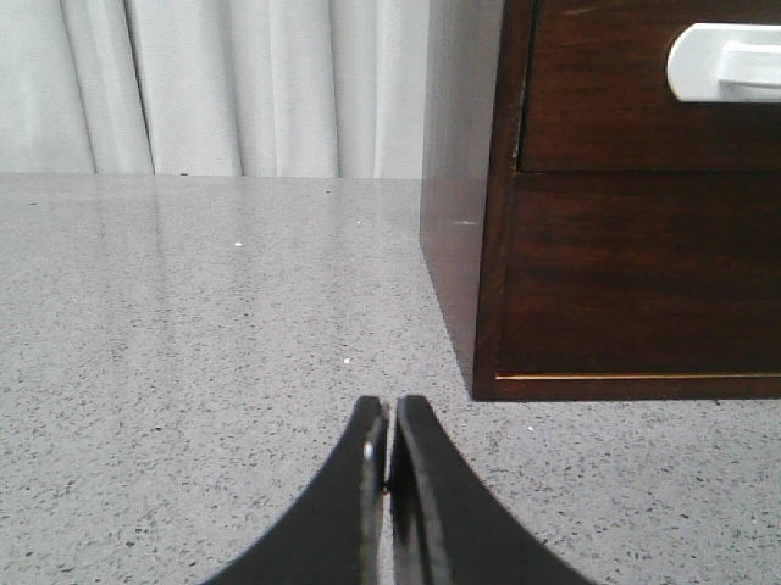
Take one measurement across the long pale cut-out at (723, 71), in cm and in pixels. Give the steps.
Actual span ≈ 3.1 cm
Edges: (723, 24), (723, 102)
Span in the image = 102 - 24 = 78 px
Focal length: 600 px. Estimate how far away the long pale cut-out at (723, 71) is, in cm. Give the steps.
Distance from the camera = focal length * actual span / span in the image = 600 * 3.1 / 78 = 23.8 cm
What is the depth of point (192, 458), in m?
0.261
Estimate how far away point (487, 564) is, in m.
0.064
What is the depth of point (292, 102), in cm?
72.7
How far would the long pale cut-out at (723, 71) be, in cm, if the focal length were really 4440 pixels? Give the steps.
Distance from the camera = focal length * actual span / span in the image = 4440 * 3.1 / 78 = 176.5 cm
